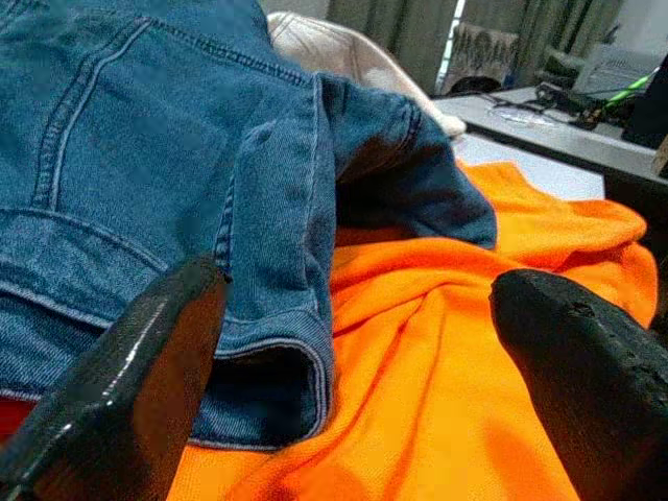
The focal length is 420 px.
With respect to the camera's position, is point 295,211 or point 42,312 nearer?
point 42,312

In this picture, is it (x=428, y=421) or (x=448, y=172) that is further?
(x=448, y=172)

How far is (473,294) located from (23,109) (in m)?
0.231

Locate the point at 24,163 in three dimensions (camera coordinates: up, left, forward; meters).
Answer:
(0.031, 0.119, 0.160)

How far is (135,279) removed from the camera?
139 mm

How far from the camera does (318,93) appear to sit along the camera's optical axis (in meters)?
0.189

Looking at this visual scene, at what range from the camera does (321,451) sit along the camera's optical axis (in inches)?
5.34

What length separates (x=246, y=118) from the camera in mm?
246

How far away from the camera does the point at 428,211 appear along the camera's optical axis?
26.8 cm

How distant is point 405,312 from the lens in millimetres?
207

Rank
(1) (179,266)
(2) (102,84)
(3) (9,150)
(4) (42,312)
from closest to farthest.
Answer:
(1) (179,266)
(4) (42,312)
(3) (9,150)
(2) (102,84)

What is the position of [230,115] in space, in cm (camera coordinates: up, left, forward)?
(7.7, 6.3, 25.0)

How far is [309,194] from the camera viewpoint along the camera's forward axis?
17.3 cm

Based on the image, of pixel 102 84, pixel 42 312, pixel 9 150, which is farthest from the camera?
pixel 102 84

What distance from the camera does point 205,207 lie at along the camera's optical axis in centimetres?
21.0

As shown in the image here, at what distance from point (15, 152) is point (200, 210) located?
0.075 meters

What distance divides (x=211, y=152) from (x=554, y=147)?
669 millimetres

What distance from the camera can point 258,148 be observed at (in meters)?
0.177

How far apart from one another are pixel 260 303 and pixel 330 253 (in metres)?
0.041

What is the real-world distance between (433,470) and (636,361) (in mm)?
104

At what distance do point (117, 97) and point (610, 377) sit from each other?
0.237 metres

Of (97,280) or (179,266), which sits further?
(97,280)

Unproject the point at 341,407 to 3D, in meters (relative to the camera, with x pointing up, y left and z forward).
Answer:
(-0.059, -0.002, 0.152)
